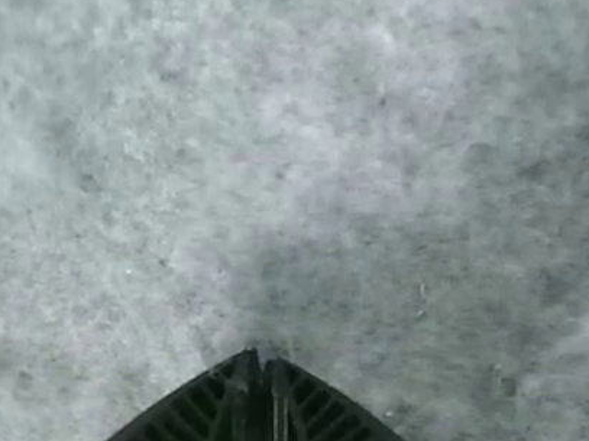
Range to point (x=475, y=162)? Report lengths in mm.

122

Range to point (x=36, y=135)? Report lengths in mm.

125

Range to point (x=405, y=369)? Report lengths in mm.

124

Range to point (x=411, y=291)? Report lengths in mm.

124

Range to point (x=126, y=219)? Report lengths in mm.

125

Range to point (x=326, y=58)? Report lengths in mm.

123

